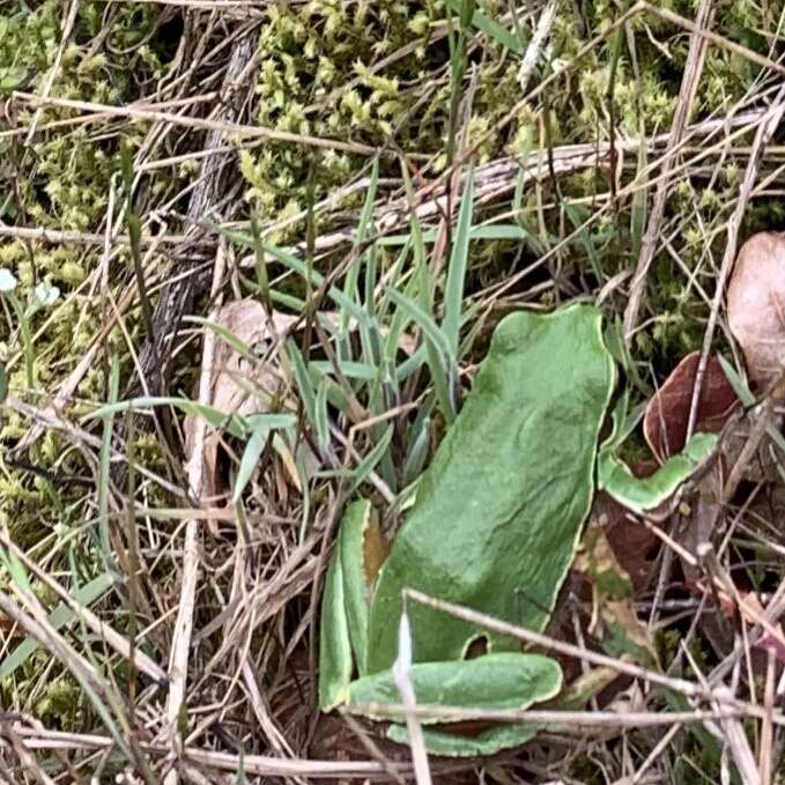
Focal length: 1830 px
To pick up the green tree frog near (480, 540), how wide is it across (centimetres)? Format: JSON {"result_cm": 2.2}
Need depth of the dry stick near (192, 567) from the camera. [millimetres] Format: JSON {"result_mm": 189}
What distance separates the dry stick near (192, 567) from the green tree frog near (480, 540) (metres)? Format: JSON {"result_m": 0.031}
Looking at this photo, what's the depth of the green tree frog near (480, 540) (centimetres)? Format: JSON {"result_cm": 18.2}
